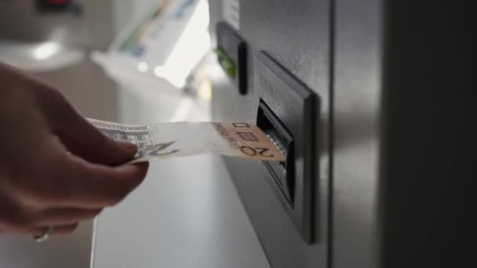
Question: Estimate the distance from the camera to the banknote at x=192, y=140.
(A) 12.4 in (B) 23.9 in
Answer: B

